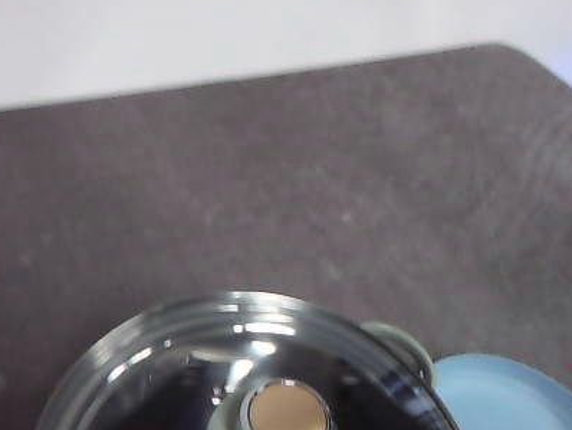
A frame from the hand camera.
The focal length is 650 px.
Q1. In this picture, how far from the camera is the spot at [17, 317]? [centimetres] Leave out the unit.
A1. 53.6

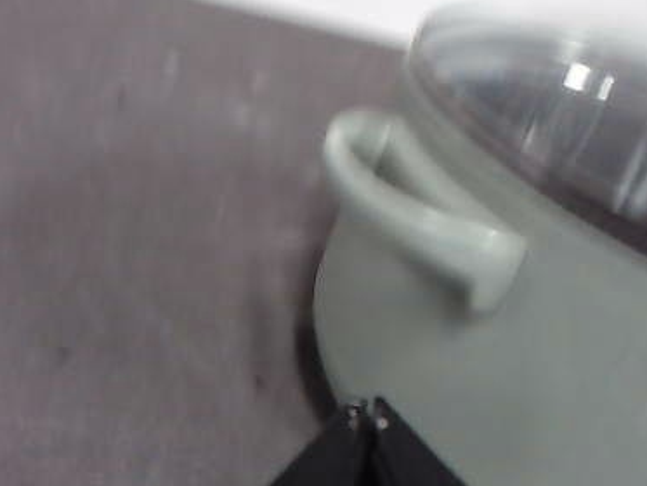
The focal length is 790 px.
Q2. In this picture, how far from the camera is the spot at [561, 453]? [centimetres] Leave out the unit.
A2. 22.0

